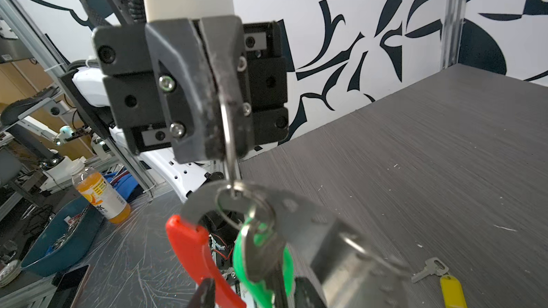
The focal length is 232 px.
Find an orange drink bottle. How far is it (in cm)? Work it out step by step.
Position in the image: (100, 194)
Endpoints: (80, 173), (125, 219)
Size in pixels = √((125 − 80)² + (219 − 173)²) = 64 px
Real size ≈ 17.1 cm
Depth = focal length × real size / size in pixels = 232 × 17.1 / 64 = 62.0 cm
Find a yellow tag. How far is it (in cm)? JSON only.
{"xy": [453, 296], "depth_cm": 30.2}
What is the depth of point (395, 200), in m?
0.44
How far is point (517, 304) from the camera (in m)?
0.28
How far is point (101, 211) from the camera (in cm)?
66.0
